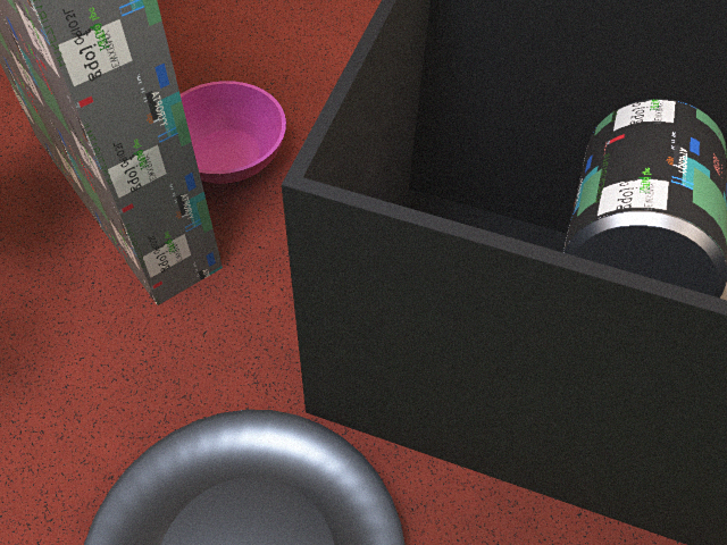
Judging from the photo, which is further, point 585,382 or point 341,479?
point 341,479

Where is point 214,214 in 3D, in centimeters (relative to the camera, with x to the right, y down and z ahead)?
(-11.1, -4.3, 54.5)

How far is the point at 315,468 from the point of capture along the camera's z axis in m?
0.431

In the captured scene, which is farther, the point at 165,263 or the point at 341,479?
the point at 165,263

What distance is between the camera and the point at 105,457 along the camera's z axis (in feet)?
1.452

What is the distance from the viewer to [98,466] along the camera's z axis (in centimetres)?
43.9

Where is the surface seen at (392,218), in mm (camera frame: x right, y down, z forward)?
(11, -20, 271)

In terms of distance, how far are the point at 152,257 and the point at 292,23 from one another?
0.306 m

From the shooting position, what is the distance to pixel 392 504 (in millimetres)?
416

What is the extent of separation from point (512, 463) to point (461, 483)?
0.040 m

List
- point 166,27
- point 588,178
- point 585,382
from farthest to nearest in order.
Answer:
point 166,27
point 588,178
point 585,382

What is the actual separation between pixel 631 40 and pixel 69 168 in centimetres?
36.5

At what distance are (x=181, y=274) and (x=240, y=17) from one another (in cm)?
29.3

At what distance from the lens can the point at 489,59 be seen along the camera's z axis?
0.439 metres

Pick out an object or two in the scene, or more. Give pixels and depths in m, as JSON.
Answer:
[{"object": "can", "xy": [654, 195], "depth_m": 0.334}, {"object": "bowl", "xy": [233, 130], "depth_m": 0.587}]

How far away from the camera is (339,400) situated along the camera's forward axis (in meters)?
0.427

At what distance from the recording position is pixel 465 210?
549 mm

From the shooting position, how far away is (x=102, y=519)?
40.8cm
